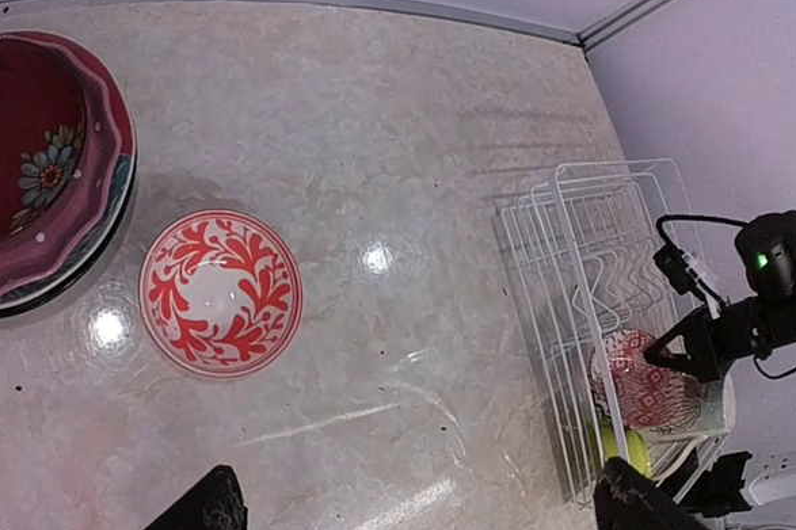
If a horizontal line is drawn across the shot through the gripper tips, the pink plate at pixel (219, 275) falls above it.
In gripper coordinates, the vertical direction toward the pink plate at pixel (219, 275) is down.
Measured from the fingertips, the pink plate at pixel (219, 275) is 29.0 centimetres away.
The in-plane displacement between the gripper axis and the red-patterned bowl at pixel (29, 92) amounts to 27.0 centimetres to the left and 7.9 centimetres up.
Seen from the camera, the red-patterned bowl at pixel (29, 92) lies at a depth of 24.8 centimetres.
